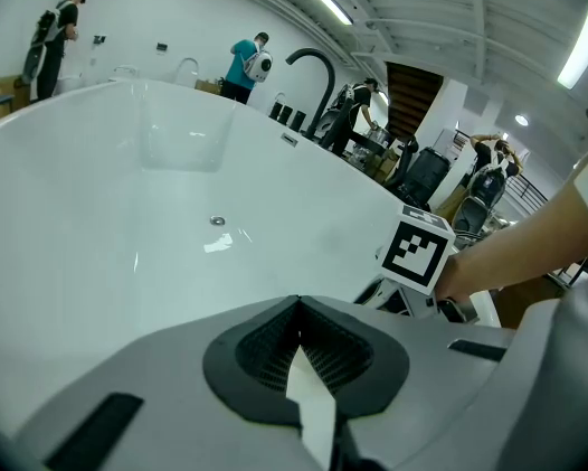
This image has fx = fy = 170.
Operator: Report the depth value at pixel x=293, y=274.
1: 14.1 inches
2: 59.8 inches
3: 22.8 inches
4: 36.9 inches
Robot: 3
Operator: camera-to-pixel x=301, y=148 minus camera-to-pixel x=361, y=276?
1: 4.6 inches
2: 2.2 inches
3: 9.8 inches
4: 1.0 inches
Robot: 1
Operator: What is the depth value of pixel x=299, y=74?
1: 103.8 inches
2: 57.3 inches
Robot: 1
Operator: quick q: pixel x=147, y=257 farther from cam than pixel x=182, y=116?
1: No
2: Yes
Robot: 1
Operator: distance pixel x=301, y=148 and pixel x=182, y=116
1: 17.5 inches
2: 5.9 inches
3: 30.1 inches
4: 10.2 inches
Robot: 3
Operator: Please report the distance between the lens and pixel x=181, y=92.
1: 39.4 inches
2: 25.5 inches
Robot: 2
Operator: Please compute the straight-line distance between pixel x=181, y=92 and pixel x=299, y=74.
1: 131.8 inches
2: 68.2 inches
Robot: 1
